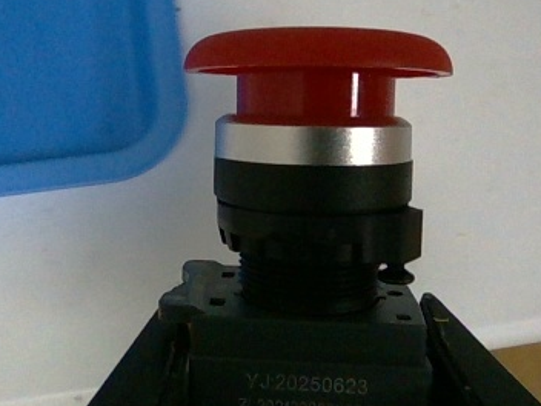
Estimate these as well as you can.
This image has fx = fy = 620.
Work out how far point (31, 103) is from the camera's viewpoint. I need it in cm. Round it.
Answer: 30 cm
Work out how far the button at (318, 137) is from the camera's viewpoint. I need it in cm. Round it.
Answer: 8 cm
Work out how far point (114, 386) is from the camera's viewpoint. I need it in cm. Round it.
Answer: 7 cm
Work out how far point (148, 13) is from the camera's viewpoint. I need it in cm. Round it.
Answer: 30 cm
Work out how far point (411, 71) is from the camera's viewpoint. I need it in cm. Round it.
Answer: 9 cm
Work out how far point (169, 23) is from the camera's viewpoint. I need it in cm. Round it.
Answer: 30 cm
